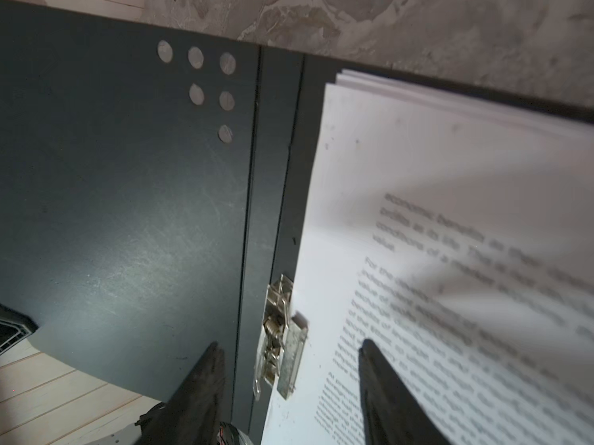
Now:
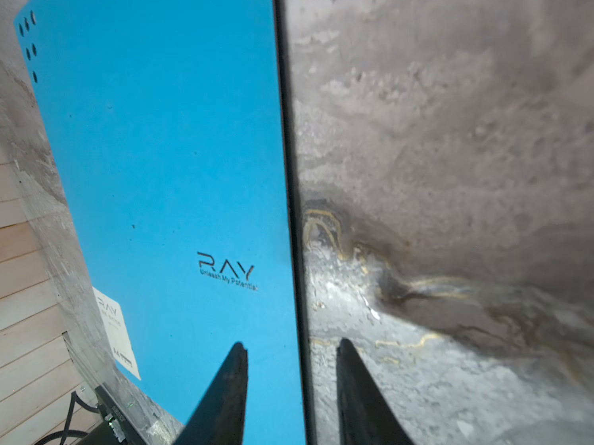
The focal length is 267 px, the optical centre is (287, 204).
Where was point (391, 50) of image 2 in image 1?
[410, 43]
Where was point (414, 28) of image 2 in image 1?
[424, 24]
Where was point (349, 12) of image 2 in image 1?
[382, 25]
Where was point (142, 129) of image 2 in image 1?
hidden
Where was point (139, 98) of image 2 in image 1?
hidden
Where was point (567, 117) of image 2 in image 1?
[536, 58]
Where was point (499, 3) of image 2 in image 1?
out of view
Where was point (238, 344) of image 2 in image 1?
on the gripper
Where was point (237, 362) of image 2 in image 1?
on the gripper
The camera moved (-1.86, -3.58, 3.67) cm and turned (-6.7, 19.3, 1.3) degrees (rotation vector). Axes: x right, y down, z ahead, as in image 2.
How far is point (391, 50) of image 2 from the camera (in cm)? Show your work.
Same point in image 1: (410, 43)
Lens distortion: small, but non-square pixels can throw off triangulation
Depth ~ 7.8 cm
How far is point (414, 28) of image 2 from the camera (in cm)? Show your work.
Same point in image 1: (424, 24)
Lens distortion: small, but non-square pixels can throw off triangulation
Depth ~ 7.3 cm
